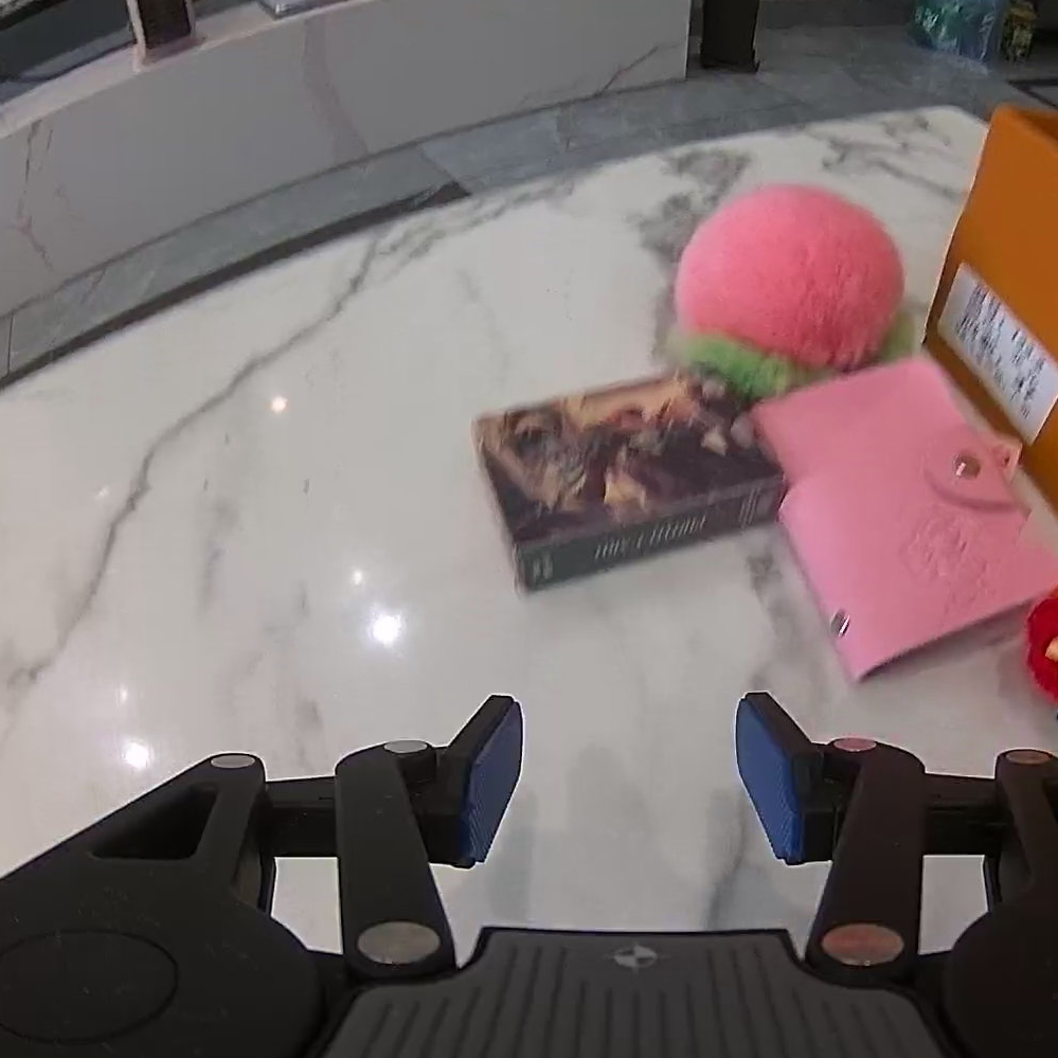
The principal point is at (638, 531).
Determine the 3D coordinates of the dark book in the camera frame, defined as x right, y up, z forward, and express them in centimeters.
[-0.6, 1.5, 24.1]
